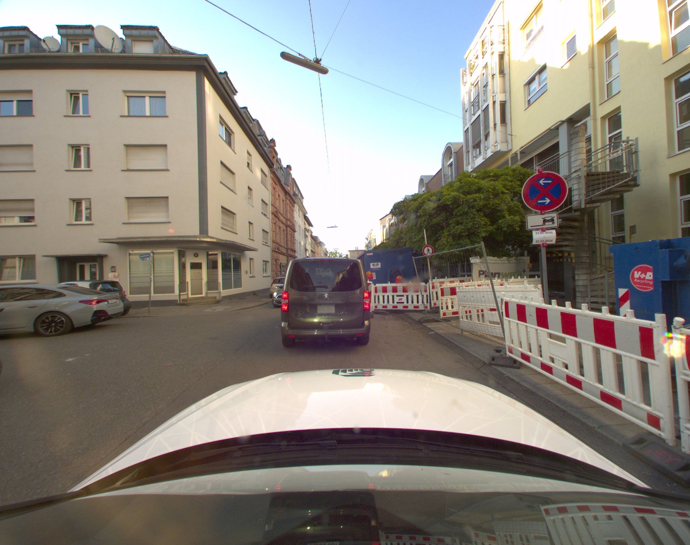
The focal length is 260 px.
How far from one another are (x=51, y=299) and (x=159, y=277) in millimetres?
6332

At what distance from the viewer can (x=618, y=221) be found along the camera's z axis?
31.6ft

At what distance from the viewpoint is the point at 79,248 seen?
43.2 ft

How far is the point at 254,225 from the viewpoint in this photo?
21.2 metres

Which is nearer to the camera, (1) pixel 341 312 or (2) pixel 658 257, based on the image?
(2) pixel 658 257

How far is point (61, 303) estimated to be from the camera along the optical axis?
23.7 feet

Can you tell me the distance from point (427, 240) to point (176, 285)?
12.8 meters

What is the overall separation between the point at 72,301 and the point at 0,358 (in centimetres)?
427

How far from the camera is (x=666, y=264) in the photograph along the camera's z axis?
2.94 meters

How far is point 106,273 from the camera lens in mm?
13210

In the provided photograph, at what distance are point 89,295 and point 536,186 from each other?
37.3 feet

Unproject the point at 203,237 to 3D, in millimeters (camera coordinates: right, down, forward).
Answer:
(-7624, -1722, 13426)

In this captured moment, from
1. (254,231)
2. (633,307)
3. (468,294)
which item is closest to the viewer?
(633,307)

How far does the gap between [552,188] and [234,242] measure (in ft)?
47.3

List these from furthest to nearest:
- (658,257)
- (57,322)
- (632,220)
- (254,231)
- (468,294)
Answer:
(254,231), (632,220), (57,322), (468,294), (658,257)

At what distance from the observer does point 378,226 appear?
65135 millimetres

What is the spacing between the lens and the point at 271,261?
25.6 m

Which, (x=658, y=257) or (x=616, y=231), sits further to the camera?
(x=616, y=231)

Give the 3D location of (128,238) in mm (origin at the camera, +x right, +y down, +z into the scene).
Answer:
(-11369, -1639, 13288)

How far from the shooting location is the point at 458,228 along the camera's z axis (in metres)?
8.56

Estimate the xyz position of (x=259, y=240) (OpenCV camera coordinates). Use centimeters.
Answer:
(-777, -259, 2226)

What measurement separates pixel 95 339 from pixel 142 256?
27.1ft

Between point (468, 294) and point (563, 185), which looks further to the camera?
point (468, 294)
